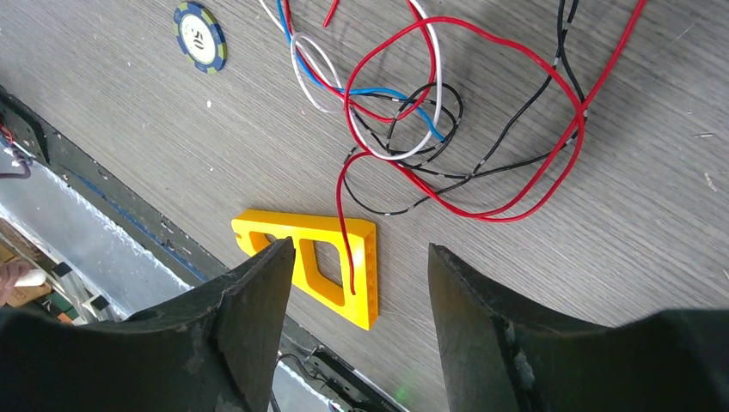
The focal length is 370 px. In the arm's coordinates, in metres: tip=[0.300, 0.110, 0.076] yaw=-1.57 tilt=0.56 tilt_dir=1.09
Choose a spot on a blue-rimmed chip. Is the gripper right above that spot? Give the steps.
Blue-rimmed chip: pixel (201, 39)
Spot straight below the gripper: (421, 176)
Gap right in the picture ≈ -0.144 m
Gap up in the picture ≈ 0.053 m
Picture right, in the arm's axes = (cos(yaw), sin(yaw)) = (cos(-1.57), sin(-1.57)) = (0.001, -1.000)
Picture up, in the arm's axes = (-sin(yaw), cos(yaw)) = (1.000, 0.001)
Move = gap right × picture right + gap up × picture up = -0.144 × (0.001, -1.000) + 0.053 × (1.000, 0.001) = (0.053, 0.144) m
New position = tip + move = (0.300, 0.110) + (0.053, 0.144) = (0.353, 0.254) m
Distance to move = √(0.053² + 0.144²) = 0.153 m
Lined up (within 0.02 m)? 0.153 ≥ 0.02, so no
